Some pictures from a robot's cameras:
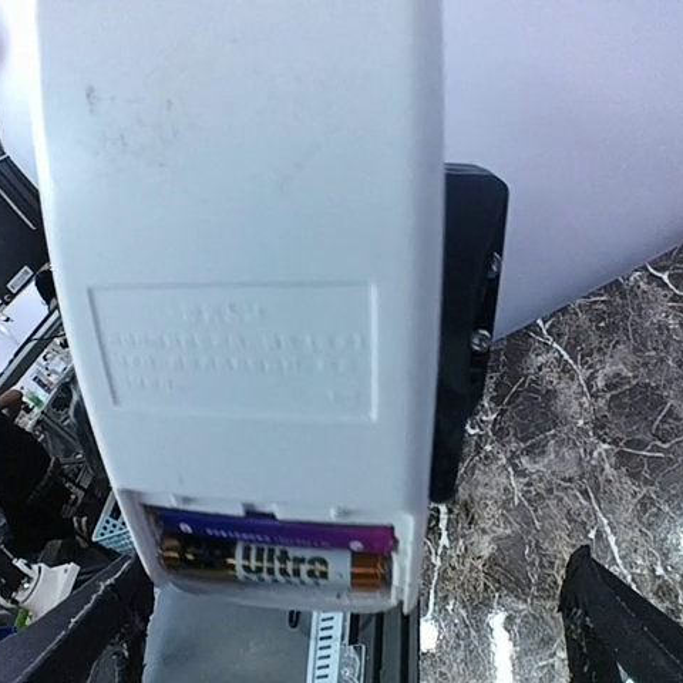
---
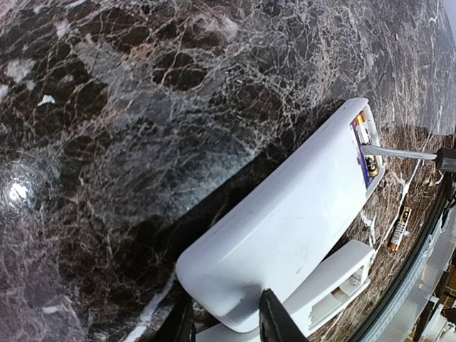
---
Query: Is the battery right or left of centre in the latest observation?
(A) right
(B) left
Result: A
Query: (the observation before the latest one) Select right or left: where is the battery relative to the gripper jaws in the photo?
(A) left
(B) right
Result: A
